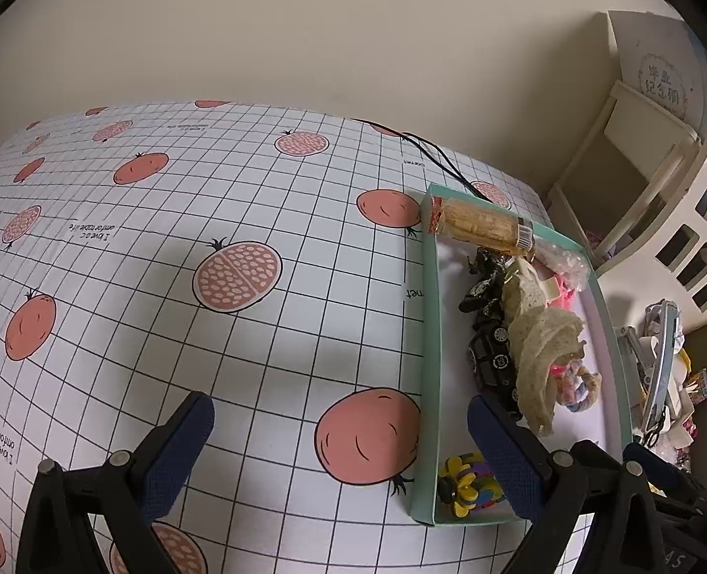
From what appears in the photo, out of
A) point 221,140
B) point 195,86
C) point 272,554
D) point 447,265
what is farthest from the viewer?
point 195,86

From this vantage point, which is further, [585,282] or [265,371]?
[585,282]

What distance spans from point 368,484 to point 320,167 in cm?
30.6

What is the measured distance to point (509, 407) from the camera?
6.55 inches

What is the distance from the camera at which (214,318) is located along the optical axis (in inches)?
7.52

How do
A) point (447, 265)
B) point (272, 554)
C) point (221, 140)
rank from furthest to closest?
point (221, 140)
point (447, 265)
point (272, 554)

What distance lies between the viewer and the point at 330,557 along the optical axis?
118mm

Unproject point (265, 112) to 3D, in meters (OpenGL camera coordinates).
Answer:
(-0.129, 0.269, -0.389)

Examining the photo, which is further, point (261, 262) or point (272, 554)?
point (261, 262)

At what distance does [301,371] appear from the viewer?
0.18m

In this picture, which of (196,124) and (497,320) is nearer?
(497,320)

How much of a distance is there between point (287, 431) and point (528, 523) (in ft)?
0.64

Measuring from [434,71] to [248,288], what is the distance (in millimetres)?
451

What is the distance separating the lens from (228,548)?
0.11 metres

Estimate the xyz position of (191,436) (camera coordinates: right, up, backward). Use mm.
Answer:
(-53, -49, -80)

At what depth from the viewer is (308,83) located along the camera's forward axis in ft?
1.42

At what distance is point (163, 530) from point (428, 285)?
0.26 meters

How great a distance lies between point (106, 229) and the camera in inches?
8.32

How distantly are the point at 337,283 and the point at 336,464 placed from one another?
0.13m

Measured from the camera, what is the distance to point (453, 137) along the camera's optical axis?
0.48m

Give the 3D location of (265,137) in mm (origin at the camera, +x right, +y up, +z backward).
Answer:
(-109, 195, -342)

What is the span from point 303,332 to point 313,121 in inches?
13.17

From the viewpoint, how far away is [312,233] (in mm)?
256
